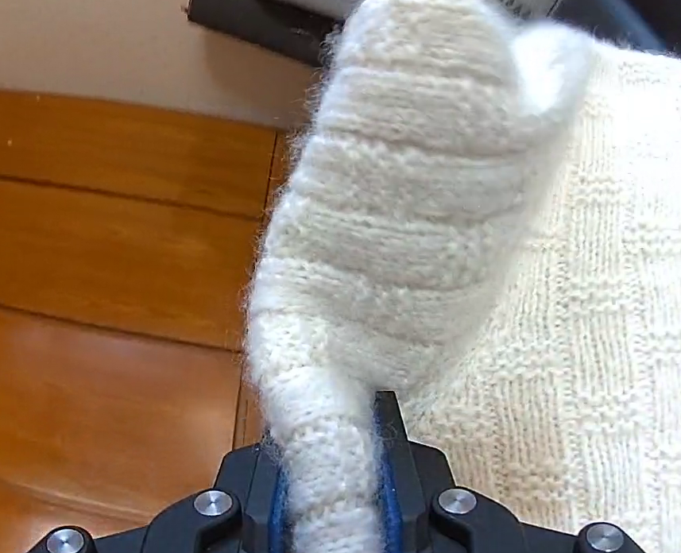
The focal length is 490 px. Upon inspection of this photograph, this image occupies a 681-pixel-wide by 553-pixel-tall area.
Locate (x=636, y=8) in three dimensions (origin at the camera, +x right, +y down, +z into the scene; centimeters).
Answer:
(21.3, -19.2, 26.3)

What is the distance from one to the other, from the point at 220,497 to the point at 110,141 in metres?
1.416

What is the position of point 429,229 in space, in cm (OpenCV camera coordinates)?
(2.2, -1.2, 11.8)

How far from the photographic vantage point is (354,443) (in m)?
0.095

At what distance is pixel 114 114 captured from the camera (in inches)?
52.00

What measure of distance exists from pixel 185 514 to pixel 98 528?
933 mm

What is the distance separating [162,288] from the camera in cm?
107.6

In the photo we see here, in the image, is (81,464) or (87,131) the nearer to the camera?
(81,464)

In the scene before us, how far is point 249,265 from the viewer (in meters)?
1.171

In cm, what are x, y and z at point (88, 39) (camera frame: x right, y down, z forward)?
(-72.3, -68.9, 115.2)

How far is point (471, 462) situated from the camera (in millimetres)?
113

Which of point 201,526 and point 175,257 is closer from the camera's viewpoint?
point 201,526

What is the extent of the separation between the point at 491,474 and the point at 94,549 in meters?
0.091

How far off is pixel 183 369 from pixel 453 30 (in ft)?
3.243

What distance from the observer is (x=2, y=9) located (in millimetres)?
1012

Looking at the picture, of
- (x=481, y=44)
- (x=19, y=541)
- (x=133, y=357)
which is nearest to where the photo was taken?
(x=481, y=44)

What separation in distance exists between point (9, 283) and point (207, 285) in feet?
1.622

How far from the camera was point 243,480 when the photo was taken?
0.087 m

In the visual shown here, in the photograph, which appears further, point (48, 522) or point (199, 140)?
point (199, 140)

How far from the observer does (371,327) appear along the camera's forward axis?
0.119m

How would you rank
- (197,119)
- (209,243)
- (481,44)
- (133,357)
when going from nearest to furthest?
1. (481,44)
2. (133,357)
3. (209,243)
4. (197,119)

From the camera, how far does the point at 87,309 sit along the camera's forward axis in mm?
992

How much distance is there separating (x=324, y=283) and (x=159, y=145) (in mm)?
1340
